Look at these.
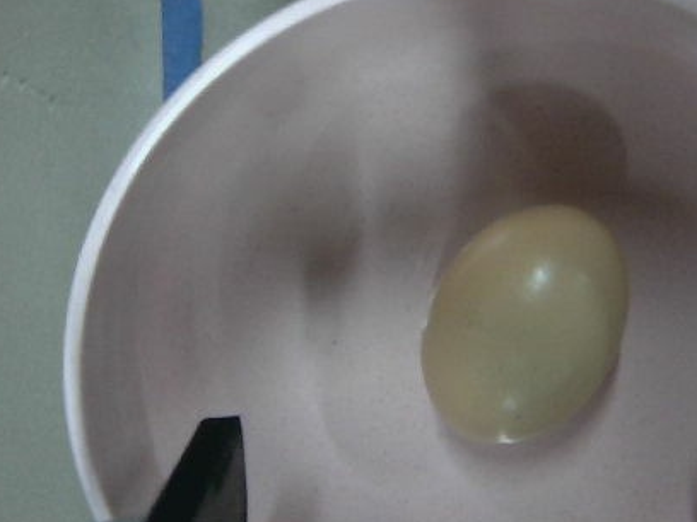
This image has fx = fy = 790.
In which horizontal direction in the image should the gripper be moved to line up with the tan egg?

right

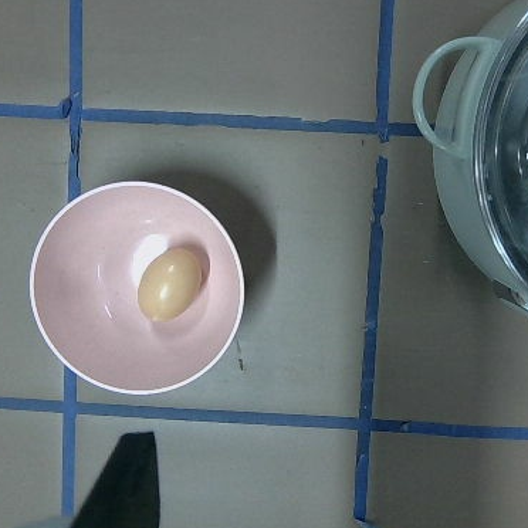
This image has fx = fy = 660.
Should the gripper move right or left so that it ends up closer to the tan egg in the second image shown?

left

